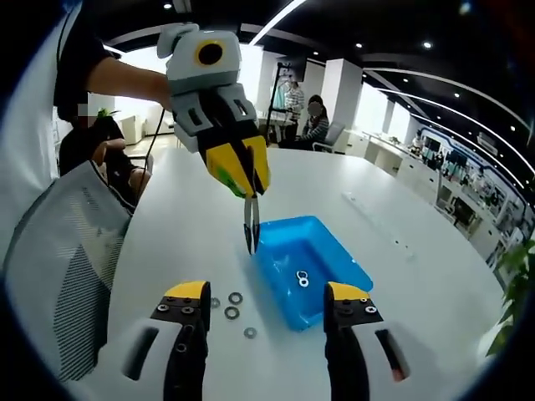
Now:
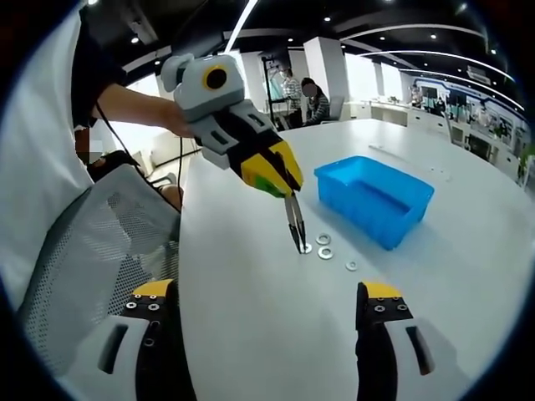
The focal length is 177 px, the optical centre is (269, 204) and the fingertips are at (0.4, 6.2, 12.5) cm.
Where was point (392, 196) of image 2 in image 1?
[330, 269]
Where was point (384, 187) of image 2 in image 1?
[325, 256]
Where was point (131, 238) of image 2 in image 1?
[82, 237]
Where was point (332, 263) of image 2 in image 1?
[234, 324]
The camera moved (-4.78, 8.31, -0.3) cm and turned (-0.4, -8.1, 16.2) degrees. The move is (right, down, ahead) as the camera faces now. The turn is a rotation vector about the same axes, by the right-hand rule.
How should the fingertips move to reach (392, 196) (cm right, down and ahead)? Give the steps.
Match in image 1: (330, 269)
Lens distortion: too large to triangulate
Estimated depth ≈ 25.0 cm
Right of the camera ≈ 21.2 cm
Down from the camera ≈ -1.3 cm
From the fingertips = (right, down, depth) - fingertips = (21.2, -1.3, 25.0) - (0.4, 6.2, 12.5) = (20.8, -7.5, 12.5) cm
Between the fingers? no
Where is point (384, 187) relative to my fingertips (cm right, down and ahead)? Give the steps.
Match in image 1: (325, 256)
Lens distortion: too large to triangulate
Estimated depth ≈ 26.5 cm
Right of the camera ≈ 20.4 cm
Down from the camera ≈ -3.0 cm
From the fingertips = (right, down, depth) - fingertips = (20.4, -3.0, 26.5) - (0.4, 6.2, 12.5) = (20.0, -9.2, 14.0) cm
Between the fingers? no
